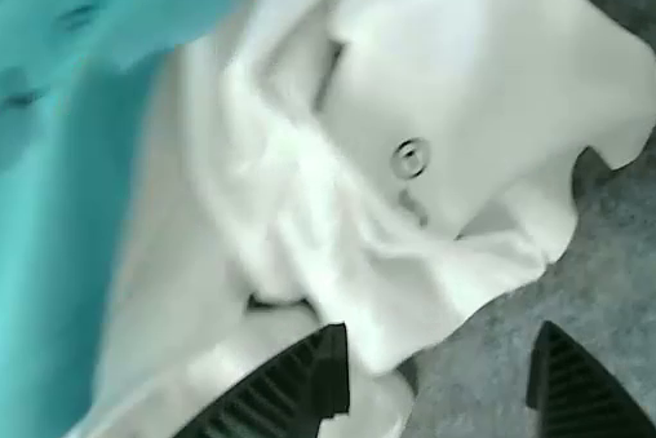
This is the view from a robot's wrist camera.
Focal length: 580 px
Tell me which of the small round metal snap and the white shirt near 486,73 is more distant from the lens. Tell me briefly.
That's the small round metal snap.
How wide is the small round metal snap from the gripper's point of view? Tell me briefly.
I'd say 12 mm.
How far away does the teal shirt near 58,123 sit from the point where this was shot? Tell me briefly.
About 110 mm.
